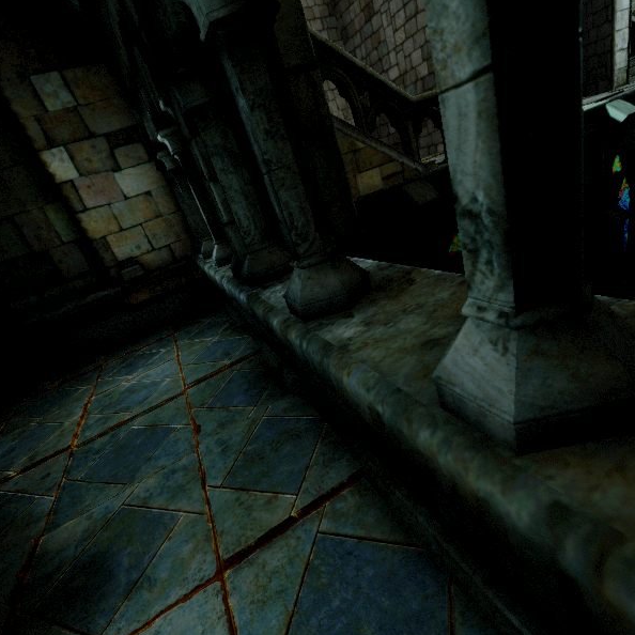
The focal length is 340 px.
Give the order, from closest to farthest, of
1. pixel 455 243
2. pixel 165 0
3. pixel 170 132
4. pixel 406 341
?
pixel 406 341
pixel 165 0
pixel 170 132
pixel 455 243

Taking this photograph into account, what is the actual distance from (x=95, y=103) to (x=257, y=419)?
4.58m

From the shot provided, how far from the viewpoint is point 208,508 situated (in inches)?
72.9

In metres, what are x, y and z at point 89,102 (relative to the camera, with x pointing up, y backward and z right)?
(2.68, -4.30, -2.84)

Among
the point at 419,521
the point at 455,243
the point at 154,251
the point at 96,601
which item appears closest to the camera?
the point at 419,521

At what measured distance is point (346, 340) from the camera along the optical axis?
121cm

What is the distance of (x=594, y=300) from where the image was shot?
2.12ft

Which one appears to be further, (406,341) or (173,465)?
(173,465)

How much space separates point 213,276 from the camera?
3389mm

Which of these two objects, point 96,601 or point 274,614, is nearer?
point 274,614

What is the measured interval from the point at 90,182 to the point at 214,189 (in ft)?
11.1

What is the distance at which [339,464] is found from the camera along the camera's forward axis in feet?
5.90

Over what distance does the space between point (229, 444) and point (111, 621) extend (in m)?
0.96

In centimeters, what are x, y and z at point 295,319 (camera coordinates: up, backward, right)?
(-1, -154, -10)

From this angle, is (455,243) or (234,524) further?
(455,243)

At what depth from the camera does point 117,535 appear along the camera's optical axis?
1.89m

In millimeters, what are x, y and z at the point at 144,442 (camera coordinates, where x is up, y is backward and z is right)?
(-978, -2680, -1352)

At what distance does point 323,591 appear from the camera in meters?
1.31

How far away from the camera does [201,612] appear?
1.38 meters

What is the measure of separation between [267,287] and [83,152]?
13.0 ft

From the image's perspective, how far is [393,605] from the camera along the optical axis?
3.93ft

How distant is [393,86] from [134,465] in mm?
6691

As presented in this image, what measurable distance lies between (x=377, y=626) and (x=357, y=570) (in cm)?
20
